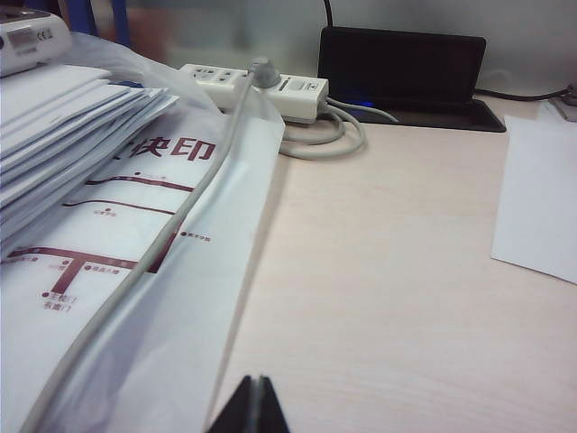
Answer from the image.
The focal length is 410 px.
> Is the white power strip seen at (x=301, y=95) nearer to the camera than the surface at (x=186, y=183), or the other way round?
The surface at (x=186, y=183) sits closer.
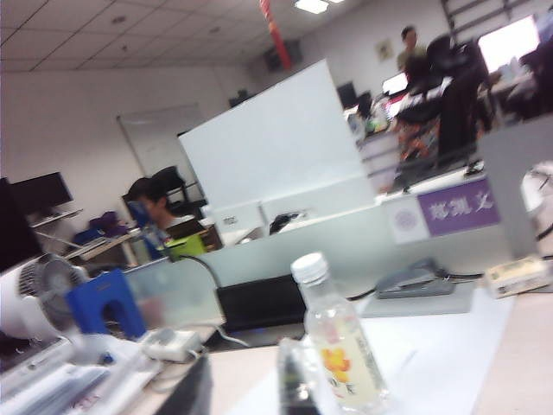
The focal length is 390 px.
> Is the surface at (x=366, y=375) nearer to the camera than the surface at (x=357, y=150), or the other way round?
The surface at (x=366, y=375) sits closer.
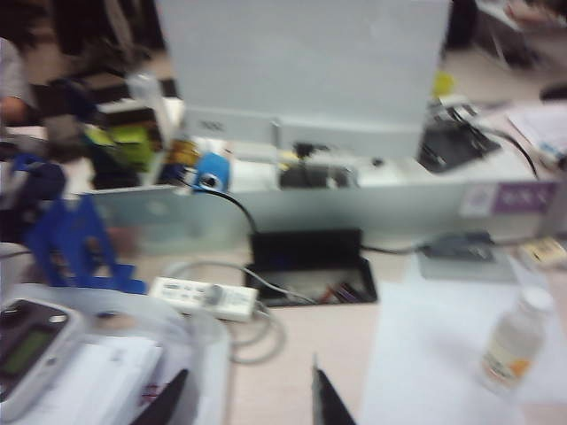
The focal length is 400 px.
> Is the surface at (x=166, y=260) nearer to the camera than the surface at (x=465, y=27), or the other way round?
The surface at (x=166, y=260) sits closer.
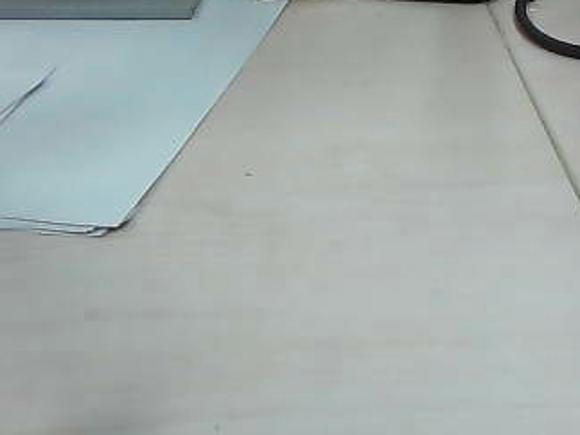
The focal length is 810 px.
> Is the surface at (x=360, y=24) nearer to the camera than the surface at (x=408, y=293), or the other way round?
The surface at (x=408, y=293) sits closer.
